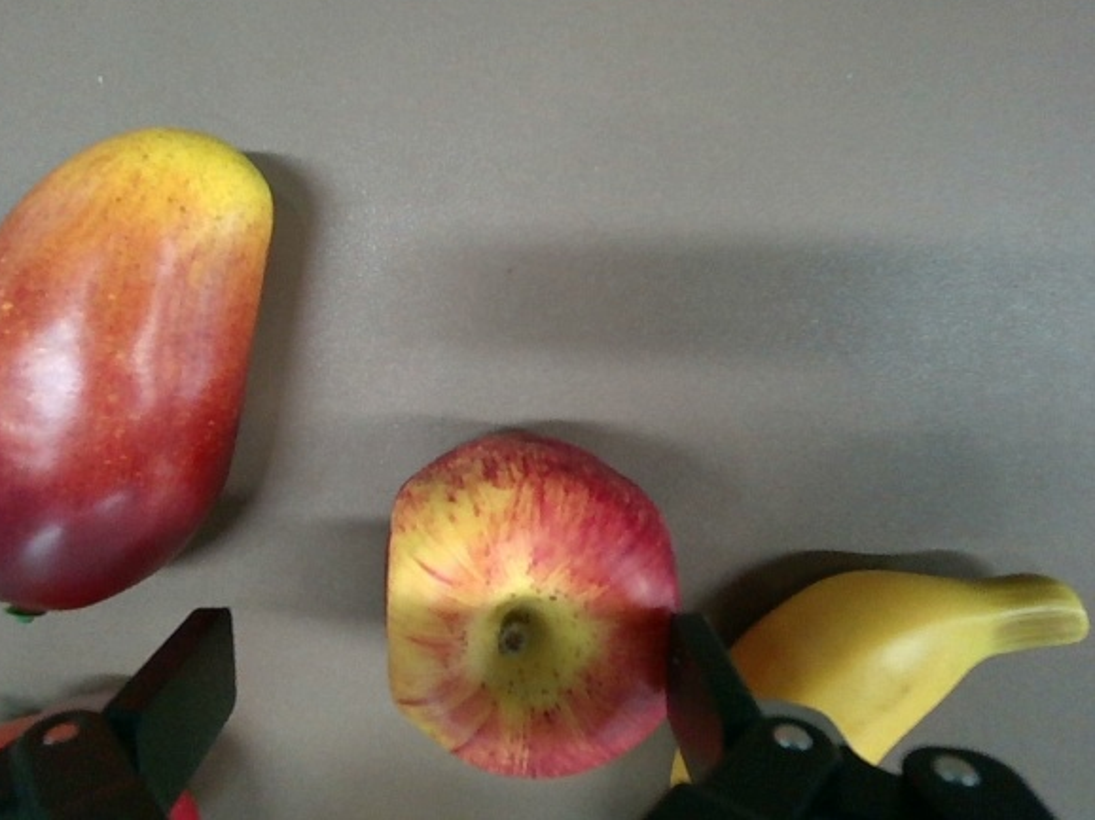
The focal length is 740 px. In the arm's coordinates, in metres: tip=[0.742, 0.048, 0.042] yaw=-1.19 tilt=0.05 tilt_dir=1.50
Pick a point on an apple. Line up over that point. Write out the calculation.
Apple: at (527, 603)
Where the gripper would land: (448, 651)
Error right in the picture: about 0.018 m
Error up in the picture: about 0.018 m
Picture right, in the arm's axes = (cos(yaw), sin(yaw)) = (cos(-1.19), sin(-1.19)) = (0.372, -0.928)
Picture up, in the arm's axes = (-sin(yaw), cos(yaw)) = (0.928, 0.372)
Move = error right * picture right + error up * picture up = 0.018 * (0.372, -0.928) + 0.018 * (0.928, 0.372) = (0.023, -0.010) m
Target = tip + move = (0.742, 0.048) + (0.023, -0.010) = (0.765, 0.038) m
Distance to move = sqrt(0.023^2 + (-0.010)^2) = 0.025 m
Already lined up (within 0.02 m)? 0.025 >= 0.02, so no
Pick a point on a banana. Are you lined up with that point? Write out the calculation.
Banana: at (887, 639)
Where the gripper would land: (448, 651)
Error right in the picture: about 0.105 m
Error up in the picture: about -0.004 m
Picture right, in the arm's axes = (cos(yaw), sin(yaw)) = (cos(-1.19), sin(-1.19)) = (0.372, -0.928)
Picture up, in the arm's axes = (-sin(yaw), cos(yaw)) = (0.928, 0.372)
Move = error right * picture right + error up * picture up = 0.105 * (0.372, -0.928) + (-0.004) * (0.928, 0.372) = (0.035, -0.099) m
Target = tip + move = (0.742, 0.048) + (0.035, -0.099) = (0.777, -0.051) m
Distance to move = sqrt(0.035^2 + (-0.099)^2) = 0.105 m
Lined up (within 0.02 m)? 0.105 >= 0.02, so no
